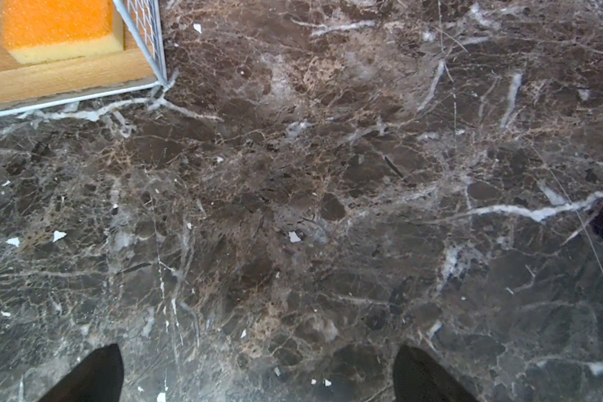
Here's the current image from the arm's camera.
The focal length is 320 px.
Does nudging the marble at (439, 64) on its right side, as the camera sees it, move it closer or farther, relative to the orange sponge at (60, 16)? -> Closer
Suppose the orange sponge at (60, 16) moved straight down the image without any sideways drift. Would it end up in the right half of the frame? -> No
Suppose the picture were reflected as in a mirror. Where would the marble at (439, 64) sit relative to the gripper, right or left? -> Left
